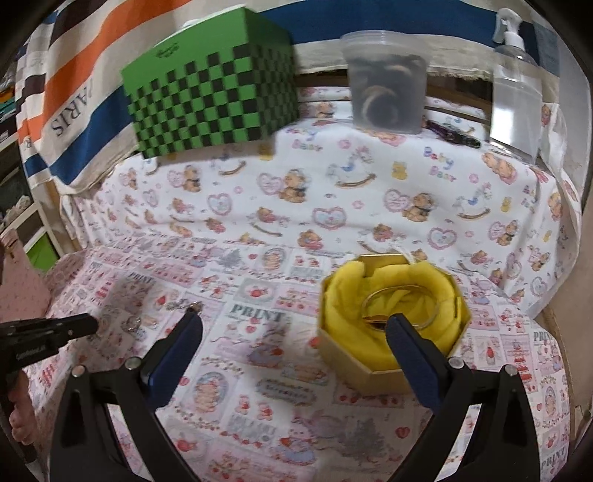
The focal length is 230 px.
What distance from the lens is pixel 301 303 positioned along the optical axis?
216 mm

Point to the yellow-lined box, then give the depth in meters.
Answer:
(352,309), 0.184 meters

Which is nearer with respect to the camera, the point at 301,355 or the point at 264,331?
the point at 301,355

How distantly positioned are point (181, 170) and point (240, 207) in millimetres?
94

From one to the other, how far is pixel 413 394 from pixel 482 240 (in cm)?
18.4

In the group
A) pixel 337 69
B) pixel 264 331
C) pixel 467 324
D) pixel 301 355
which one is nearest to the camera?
pixel 467 324

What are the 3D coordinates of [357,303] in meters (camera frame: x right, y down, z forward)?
(0.055, 0.047, 0.191)

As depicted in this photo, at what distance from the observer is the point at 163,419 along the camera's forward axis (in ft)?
0.397

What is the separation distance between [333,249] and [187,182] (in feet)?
0.665

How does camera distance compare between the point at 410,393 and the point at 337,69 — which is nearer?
the point at 410,393

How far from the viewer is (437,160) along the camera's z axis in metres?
0.165

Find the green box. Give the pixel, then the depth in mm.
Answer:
(211, 89), 157 mm

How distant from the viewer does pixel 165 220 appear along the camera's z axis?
311 mm

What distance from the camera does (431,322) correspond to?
149 mm

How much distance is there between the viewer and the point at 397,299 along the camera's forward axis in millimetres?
190

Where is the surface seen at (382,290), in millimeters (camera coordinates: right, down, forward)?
(82, 38, 199)

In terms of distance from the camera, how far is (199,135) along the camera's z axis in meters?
0.192

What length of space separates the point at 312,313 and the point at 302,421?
0.100 meters

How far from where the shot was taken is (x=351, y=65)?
0.164m
